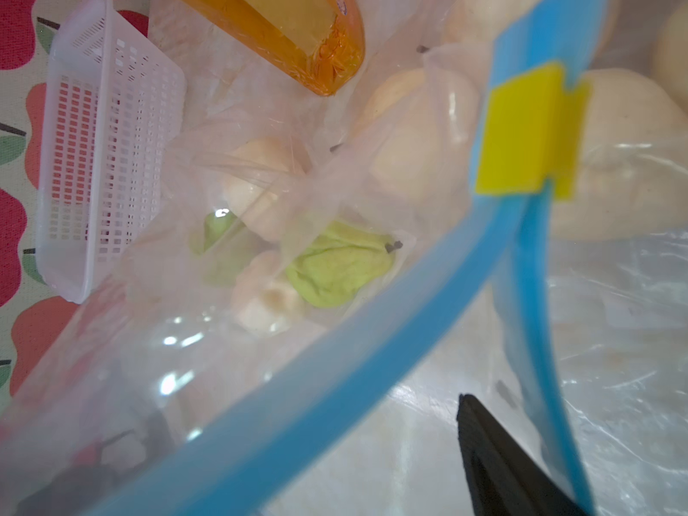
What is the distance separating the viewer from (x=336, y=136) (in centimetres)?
26.9

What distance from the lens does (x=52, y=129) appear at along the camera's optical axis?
0.47 meters

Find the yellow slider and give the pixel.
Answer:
[522, 130]

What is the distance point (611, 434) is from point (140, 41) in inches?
22.18

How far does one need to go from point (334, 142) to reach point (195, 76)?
0.950 feet

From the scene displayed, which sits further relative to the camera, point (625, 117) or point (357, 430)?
point (357, 430)

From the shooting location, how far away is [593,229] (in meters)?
0.13

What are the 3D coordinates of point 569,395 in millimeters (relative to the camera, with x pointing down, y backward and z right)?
(76, -167, 134)

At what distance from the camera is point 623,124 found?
105 mm

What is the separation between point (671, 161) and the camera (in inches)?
4.02

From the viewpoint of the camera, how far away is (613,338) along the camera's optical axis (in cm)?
15.5

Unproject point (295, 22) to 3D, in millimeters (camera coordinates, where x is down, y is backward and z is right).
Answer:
(-157, -203, -34)

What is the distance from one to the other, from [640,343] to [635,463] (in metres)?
0.06

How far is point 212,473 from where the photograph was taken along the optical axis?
3.17 inches

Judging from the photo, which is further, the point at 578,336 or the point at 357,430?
the point at 357,430

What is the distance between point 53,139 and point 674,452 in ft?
2.51

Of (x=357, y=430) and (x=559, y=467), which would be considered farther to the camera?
(x=357, y=430)

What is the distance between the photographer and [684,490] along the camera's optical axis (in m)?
0.14
